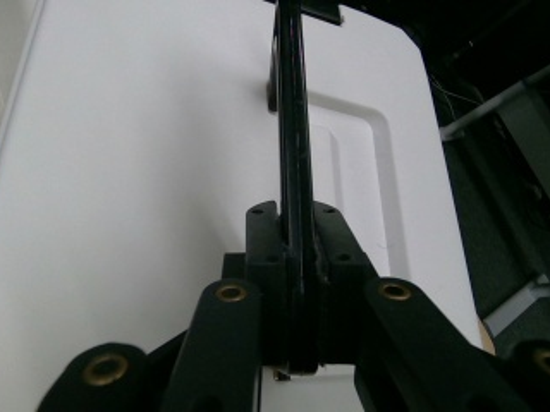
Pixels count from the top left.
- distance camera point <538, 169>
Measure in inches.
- about 58 in
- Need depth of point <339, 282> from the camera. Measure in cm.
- about 8 cm
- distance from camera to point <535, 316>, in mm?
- about 1577 mm
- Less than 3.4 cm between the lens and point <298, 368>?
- no
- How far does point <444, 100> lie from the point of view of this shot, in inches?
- about 70 in
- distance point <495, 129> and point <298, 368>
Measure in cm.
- about 220 cm
